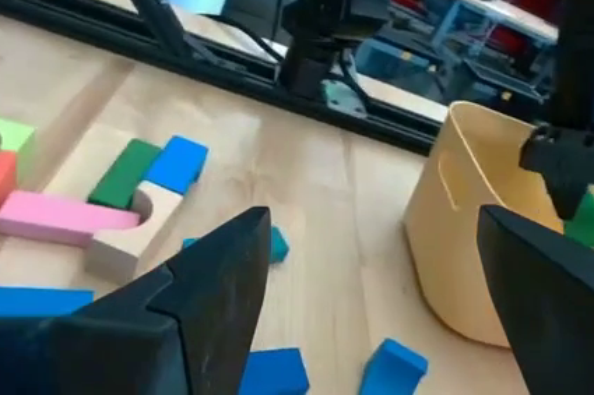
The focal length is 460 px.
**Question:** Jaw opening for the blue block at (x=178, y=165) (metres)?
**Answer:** 0.031 metres.

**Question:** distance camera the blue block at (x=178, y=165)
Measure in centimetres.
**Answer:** 33.0 centimetres.

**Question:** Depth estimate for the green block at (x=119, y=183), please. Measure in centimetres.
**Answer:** 31.1 centimetres.

